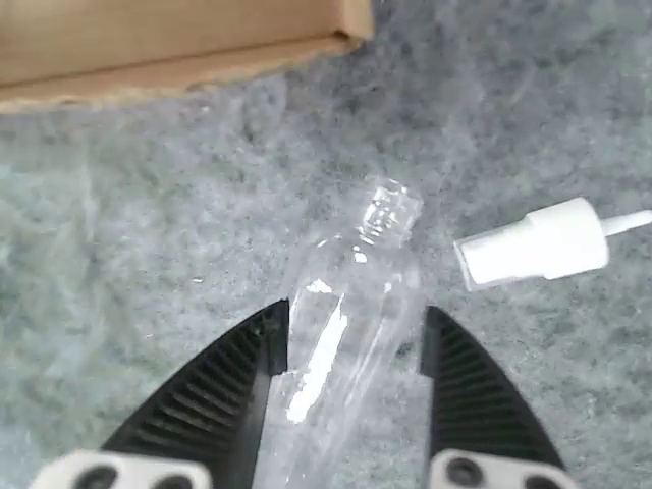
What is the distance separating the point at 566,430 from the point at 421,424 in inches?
2.39

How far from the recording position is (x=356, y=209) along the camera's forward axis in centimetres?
15.4

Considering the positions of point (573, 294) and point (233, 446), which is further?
point (573, 294)

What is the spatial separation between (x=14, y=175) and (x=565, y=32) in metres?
0.18

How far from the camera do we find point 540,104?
0.457ft

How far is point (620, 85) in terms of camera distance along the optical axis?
0.14 meters

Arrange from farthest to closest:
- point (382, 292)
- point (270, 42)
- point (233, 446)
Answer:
point (382, 292), point (270, 42), point (233, 446)

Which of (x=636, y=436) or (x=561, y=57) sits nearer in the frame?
(x=561, y=57)

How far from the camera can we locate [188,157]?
14.8 cm

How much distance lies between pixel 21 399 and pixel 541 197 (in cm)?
21.9

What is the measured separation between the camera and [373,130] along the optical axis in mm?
143

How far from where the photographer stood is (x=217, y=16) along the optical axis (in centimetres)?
13.1

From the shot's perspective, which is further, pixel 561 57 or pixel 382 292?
pixel 382 292

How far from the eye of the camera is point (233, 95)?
0.461 feet

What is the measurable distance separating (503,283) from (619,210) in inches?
1.73

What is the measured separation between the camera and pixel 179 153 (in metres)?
0.15

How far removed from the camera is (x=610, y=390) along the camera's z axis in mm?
183

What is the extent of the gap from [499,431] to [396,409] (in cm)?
10.6

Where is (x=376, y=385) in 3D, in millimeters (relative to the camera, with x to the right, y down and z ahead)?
(16, 56, 182)

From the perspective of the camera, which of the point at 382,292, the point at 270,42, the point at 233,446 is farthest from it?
the point at 382,292

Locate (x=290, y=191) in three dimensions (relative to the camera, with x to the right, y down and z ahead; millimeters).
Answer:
(-15, -18, 152)

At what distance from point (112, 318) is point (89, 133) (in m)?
0.07

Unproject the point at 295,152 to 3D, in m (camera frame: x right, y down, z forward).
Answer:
(-0.013, -0.030, 0.147)
